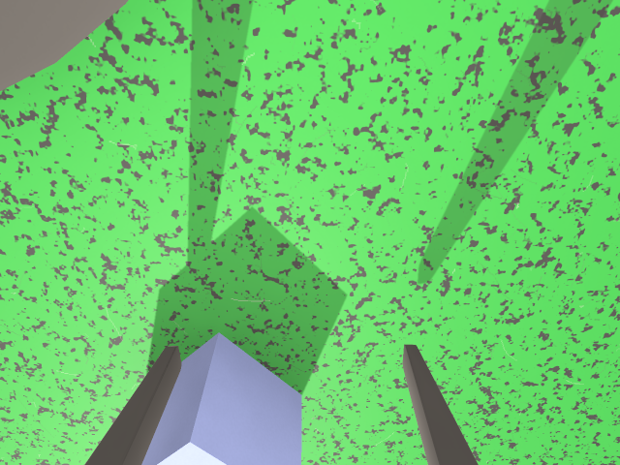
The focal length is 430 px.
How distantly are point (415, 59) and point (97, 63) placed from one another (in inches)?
3.26

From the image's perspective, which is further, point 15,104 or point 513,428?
point 513,428

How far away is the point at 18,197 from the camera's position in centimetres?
12.8

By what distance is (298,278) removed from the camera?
0.469 feet

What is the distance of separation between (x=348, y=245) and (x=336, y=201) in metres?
0.016

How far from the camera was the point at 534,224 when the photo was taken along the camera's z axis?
0.134m

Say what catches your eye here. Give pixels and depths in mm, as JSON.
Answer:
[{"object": "block", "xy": [228, 413], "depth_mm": 132}]

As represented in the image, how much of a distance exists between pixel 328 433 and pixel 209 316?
0.076m

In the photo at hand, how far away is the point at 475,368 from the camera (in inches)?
6.41

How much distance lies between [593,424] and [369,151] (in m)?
0.155

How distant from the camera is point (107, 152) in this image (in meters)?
0.122

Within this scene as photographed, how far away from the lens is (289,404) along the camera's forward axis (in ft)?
0.520

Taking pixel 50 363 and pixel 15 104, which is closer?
pixel 15 104

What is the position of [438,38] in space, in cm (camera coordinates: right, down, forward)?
(3.3, -5.0, 10.9)

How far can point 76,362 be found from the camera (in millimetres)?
160

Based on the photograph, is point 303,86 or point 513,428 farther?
point 513,428

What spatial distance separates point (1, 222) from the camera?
0.434ft

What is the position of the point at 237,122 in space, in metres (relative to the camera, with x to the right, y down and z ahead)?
(-0.020, -0.031, 0.119)
